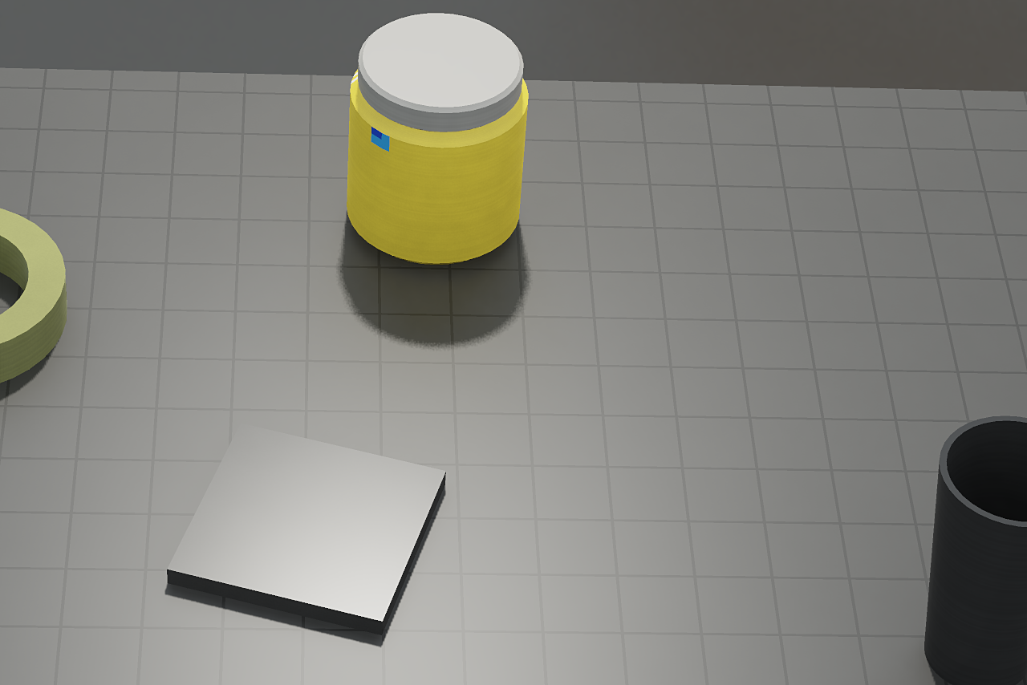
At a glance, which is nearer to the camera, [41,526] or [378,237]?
[41,526]

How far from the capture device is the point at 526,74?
9.948 feet

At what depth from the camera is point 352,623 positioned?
1348 millimetres

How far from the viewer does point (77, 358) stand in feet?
4.818

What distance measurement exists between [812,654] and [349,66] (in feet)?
5.718

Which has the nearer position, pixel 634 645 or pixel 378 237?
pixel 634 645

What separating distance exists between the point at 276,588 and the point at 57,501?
0.381ft

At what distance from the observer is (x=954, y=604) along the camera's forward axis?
1312 millimetres

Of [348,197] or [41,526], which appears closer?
[41,526]

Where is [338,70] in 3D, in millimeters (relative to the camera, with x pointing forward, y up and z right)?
(3019, 264, -169)

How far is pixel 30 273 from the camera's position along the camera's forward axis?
1475 mm

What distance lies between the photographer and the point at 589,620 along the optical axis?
4.467 ft

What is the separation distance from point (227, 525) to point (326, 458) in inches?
2.44

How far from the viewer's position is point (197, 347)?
147.9 cm

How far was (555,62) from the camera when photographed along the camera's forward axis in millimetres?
3049

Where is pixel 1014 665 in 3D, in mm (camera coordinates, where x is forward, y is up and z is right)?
(1333, -138, 214)

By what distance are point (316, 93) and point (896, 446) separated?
377mm

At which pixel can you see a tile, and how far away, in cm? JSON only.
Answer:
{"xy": [308, 528], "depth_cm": 138.1}
